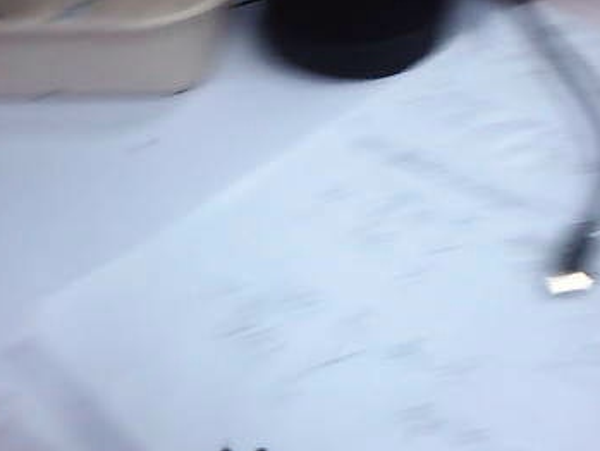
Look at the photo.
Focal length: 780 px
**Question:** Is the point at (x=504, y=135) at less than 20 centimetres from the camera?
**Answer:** no

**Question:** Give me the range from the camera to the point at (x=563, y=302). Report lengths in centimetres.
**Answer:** From the viewpoint of this photo, the point at (x=563, y=302) is 26.4 centimetres away.

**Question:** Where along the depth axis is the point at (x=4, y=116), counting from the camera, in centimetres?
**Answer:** From the lens, the point at (x=4, y=116) is about 37.6 centimetres away.

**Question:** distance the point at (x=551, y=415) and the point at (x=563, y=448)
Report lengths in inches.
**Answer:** Taking depth into account, the point at (x=551, y=415) and the point at (x=563, y=448) are 0.4 inches apart.

